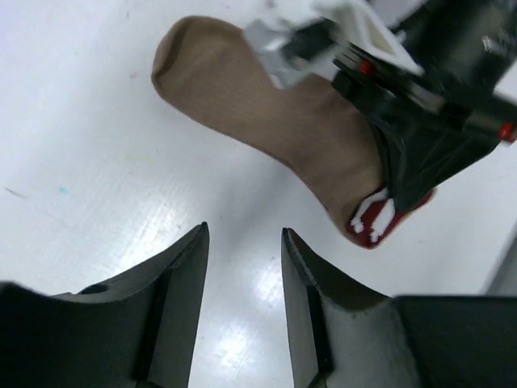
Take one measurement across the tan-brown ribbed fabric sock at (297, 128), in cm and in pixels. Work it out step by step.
Actual span: about 20.1 cm
Endpoints: (169, 32), (377, 188)
Apparent span = sqrt((377 - 169)^2 + (188 - 32)^2) = 260 px
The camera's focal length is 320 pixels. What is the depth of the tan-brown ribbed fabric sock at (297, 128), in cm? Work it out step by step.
Depth = focal length * actual span / apparent span = 320 * 20.1 / 260 = 24.7 cm
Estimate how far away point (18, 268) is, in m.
0.235
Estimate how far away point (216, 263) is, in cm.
25.4
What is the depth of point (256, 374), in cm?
25.7
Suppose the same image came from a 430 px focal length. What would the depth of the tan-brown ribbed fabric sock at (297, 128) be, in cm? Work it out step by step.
Depth = focal length * actual span / apparent span = 430 * 20.1 / 260 = 33.2 cm
